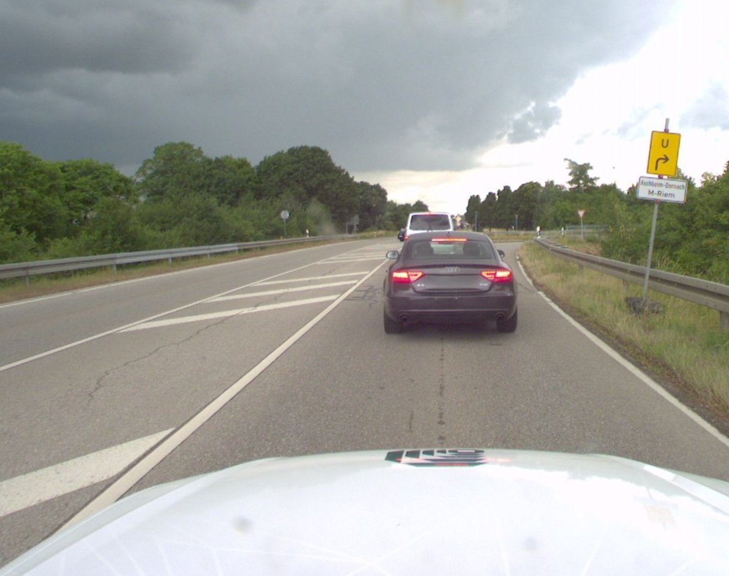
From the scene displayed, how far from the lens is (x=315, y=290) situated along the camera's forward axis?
566 inches

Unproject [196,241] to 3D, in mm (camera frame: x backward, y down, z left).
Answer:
(-30296, -2294, 7980)

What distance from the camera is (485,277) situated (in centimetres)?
748

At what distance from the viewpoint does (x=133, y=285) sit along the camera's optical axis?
16674 mm

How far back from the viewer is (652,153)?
27.0ft

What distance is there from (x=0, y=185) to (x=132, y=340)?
47.3m

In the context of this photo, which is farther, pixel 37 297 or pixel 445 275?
pixel 37 297

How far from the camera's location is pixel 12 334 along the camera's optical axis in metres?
9.37

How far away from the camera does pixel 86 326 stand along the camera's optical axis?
9.96 meters

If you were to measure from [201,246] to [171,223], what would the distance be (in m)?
2.03

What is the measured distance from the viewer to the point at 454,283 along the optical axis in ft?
25.0

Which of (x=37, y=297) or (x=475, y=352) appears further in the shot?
(x=37, y=297)

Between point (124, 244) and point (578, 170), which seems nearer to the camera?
point (124, 244)

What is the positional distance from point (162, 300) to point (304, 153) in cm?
6742

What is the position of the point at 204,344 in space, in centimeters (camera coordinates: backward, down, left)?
(-803, 67, 197)

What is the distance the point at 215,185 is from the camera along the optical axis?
2685 inches

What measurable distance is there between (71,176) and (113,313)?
56.0 meters

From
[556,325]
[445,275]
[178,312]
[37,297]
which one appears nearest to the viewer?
[445,275]

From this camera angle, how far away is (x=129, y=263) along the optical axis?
1983cm

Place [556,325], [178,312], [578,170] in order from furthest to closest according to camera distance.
[578,170] > [178,312] > [556,325]

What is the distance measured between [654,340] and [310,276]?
1293 centimetres

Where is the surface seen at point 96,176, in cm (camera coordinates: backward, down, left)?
(-6276, -1115, 2635)

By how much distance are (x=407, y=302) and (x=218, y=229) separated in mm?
26631
